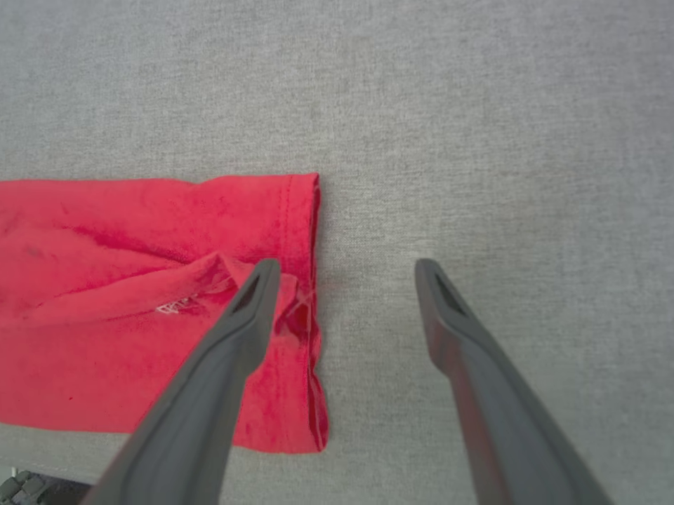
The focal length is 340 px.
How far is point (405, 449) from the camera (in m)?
0.153
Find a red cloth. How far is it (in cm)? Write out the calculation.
Location: (43, 264)
Endpoints: (106, 181), (112, 431)
Apparent size = √((112 − 106)² + (431 − 181)²) = 250 px
Physical size ≈ 13.0 cm
Depth = focal length × physical size ÷ apparent size = 340 × 13.0 ÷ 250 = 17.7 cm
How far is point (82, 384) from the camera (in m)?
0.174
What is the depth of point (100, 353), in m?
0.173
